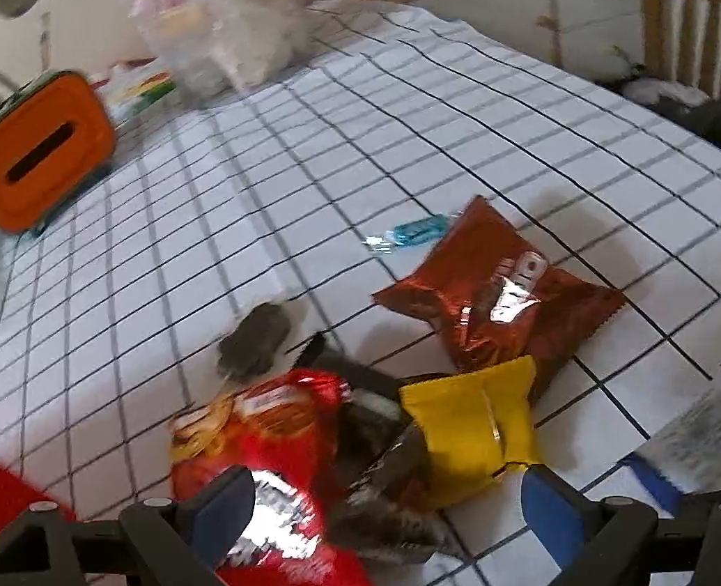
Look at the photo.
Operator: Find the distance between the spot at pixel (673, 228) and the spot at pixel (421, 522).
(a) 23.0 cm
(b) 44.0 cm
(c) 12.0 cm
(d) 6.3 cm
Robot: a
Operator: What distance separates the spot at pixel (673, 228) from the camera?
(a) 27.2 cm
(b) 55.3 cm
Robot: a
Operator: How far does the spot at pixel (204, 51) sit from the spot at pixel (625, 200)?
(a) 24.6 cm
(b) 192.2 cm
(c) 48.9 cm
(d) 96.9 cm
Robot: c
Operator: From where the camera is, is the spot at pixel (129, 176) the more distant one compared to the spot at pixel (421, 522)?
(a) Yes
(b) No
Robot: a
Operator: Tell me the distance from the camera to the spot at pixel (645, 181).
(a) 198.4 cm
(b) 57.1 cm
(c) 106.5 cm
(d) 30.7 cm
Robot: d
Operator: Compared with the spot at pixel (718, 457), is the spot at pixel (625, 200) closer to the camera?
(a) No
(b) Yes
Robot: a
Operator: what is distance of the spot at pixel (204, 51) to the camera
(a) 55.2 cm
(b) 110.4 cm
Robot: a
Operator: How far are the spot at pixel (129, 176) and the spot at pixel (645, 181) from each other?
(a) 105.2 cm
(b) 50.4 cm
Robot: b
